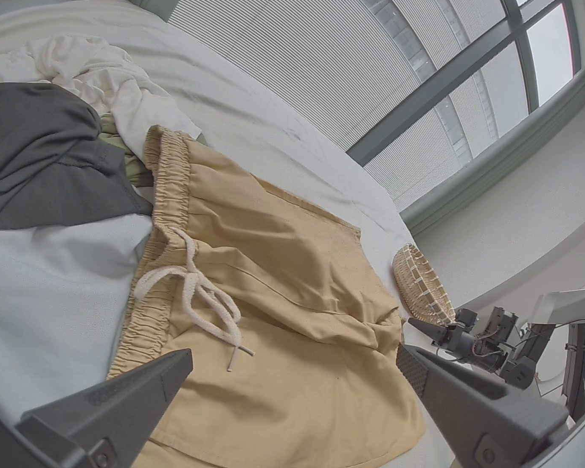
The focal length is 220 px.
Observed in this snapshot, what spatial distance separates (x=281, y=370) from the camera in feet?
0.657

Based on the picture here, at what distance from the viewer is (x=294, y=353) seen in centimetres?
22.2

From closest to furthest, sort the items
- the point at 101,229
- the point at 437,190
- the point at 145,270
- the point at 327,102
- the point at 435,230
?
the point at 101,229 < the point at 145,270 < the point at 327,102 < the point at 437,190 < the point at 435,230

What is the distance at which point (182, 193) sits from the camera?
0.178 meters

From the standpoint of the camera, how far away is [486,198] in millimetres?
1550

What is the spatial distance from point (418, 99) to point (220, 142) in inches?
54.17

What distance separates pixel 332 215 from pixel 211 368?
15.06 inches

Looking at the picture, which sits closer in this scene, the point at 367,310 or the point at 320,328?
the point at 320,328

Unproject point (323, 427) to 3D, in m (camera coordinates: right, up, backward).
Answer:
(0.034, -0.207, -0.185)

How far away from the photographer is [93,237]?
123 mm

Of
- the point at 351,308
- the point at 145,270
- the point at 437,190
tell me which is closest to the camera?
the point at 145,270

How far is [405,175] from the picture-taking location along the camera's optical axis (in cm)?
152.8

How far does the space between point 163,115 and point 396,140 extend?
144.3cm

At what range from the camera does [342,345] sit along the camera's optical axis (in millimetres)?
262

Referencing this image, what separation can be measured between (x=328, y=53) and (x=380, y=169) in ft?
2.723

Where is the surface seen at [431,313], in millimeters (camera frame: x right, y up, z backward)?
(334, -189, -454)

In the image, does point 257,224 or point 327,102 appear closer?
point 257,224

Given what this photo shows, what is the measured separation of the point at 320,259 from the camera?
9.52 inches

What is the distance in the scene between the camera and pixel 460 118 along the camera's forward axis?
1187mm

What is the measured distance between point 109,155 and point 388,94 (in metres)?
1.497

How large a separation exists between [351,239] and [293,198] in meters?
0.175

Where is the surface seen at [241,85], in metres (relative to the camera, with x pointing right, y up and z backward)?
(-0.161, 0.480, -0.619)
